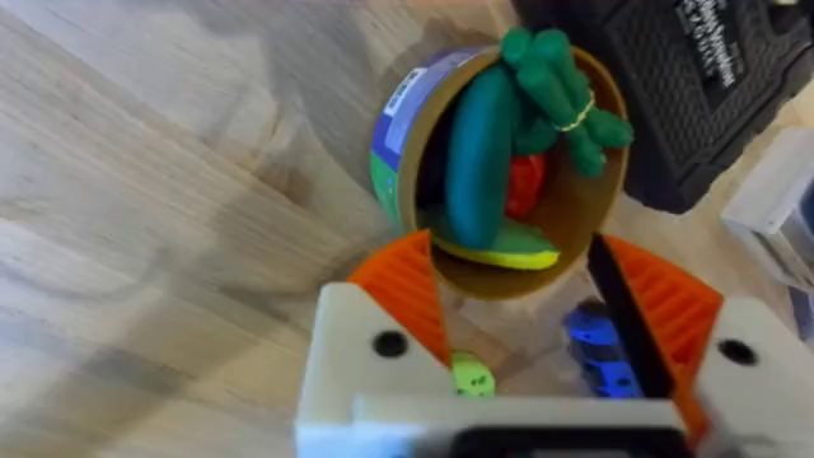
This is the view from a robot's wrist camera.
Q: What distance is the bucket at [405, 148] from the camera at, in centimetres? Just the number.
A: 22.4
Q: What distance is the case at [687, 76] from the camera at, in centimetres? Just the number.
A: 31.2
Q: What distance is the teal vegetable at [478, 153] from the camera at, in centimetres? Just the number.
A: 21.9
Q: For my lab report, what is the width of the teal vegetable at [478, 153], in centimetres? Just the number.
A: 3.1
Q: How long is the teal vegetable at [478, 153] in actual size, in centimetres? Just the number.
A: 9.1
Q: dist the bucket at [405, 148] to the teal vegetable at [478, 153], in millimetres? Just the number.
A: 35
